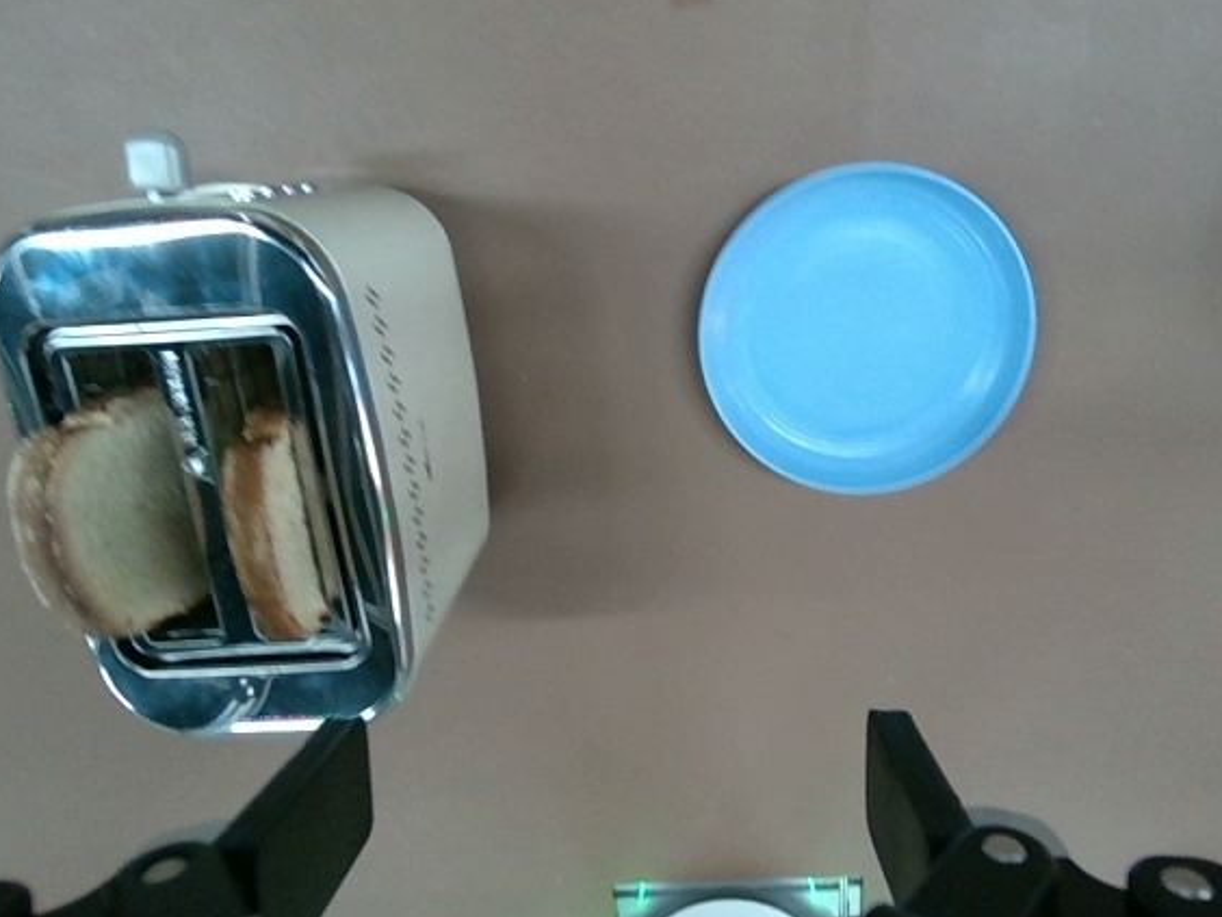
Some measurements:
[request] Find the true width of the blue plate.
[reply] 19.9 centimetres
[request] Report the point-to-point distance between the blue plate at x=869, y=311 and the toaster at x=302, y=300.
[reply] 32.0 centimetres
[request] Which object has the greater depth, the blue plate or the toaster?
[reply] The blue plate
